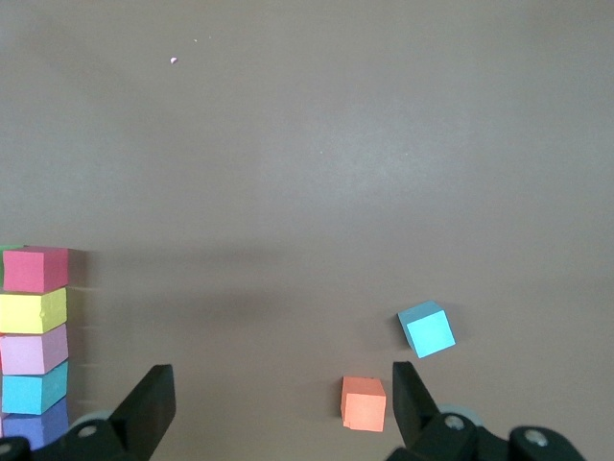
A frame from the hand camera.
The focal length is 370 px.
(1) Suppose a pointer is wrongly resting on the blue foam cube @ [41, 429] instead of the orange block @ [363, 396]. To fix it, should it slide left or right in the picture?
Solution: right
(2) Sweeping your eyes right to left across the picture, which one do you see second, the red block @ [35, 269] or the orange block @ [363, 396]?
Solution: the red block
(3) Would pulling the red block @ [35, 269] to the right bring it closer to the centre of the photo?
Solution: yes
(4) In a mirrored copy of this image, which would be further left, the yellow block @ [33, 314] or the blue block @ [425, 324]?
Solution: the blue block
(5) To line the blue foam cube @ [41, 429] up horizontally with the blue block @ [425, 324] in the image, which way should it slide, right or left?
Solution: right
